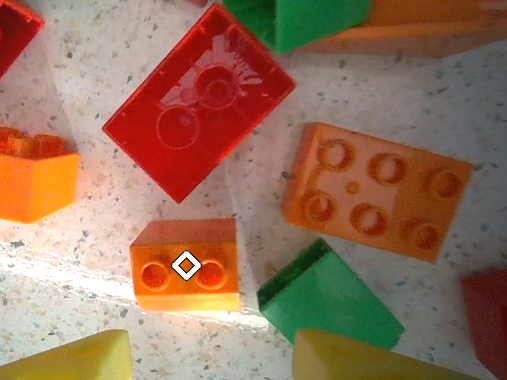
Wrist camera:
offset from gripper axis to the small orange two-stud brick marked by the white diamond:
0.007m left and 0.007m up.
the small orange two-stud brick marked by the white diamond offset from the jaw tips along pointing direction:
0.025m.
